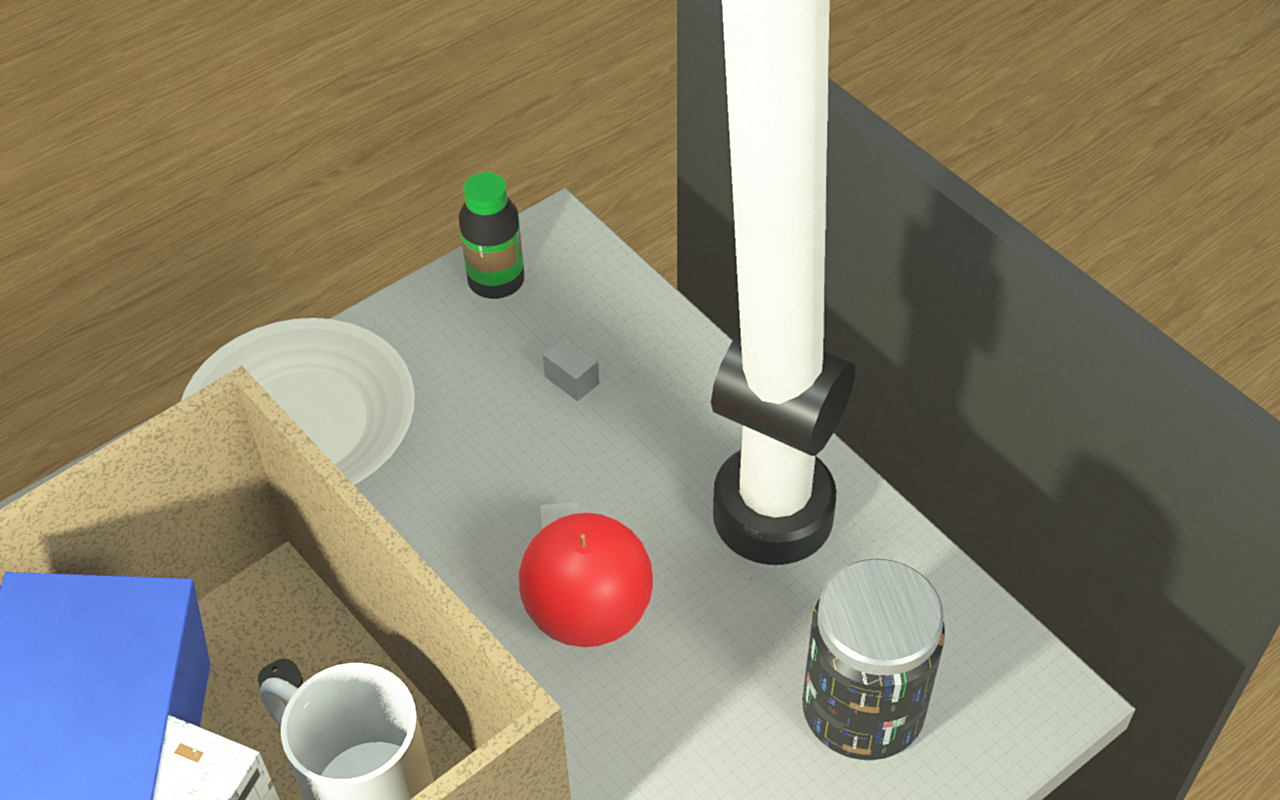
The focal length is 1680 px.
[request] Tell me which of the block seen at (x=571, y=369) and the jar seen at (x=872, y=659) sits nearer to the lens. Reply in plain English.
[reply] Of the block seen at (x=571, y=369) and the jar seen at (x=872, y=659), nearest the camera position is the jar.
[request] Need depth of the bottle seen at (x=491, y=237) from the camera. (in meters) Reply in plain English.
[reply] The estimated depth of the bottle seen at (x=491, y=237) from the camera is 1.197 meters.
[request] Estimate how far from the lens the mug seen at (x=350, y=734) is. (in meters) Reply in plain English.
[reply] Along the camera's viewing axis, the mug seen at (x=350, y=734) is 1.002 meters out.
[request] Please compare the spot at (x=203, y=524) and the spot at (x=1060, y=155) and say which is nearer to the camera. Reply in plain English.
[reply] Depth-wise, of the spot at (x=203, y=524) and the spot at (x=1060, y=155), the nearer is the spot at (x=203, y=524).
